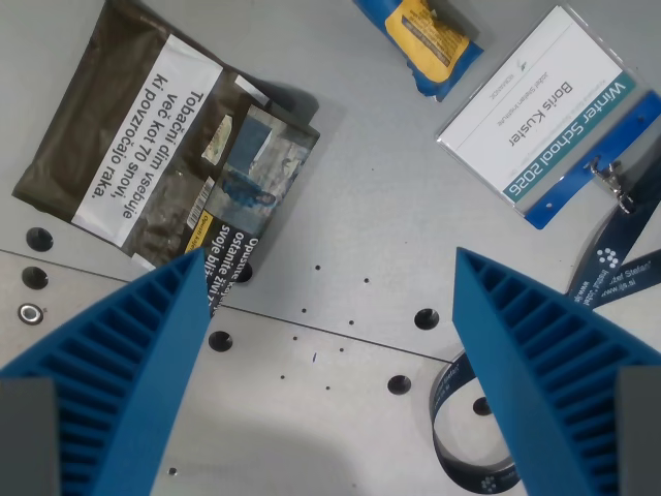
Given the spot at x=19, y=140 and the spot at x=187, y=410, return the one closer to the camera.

spot at x=19, y=140

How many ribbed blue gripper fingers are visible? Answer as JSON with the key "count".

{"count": 2}

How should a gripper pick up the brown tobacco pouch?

Grip it gently across its body, since the pouch looks soft and could crumple or spill its contents.

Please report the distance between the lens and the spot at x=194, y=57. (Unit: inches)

14.9

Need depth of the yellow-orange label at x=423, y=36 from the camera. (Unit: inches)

13.6

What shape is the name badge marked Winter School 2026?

The name badge is rectangular.

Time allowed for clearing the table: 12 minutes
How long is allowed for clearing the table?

12 minutes

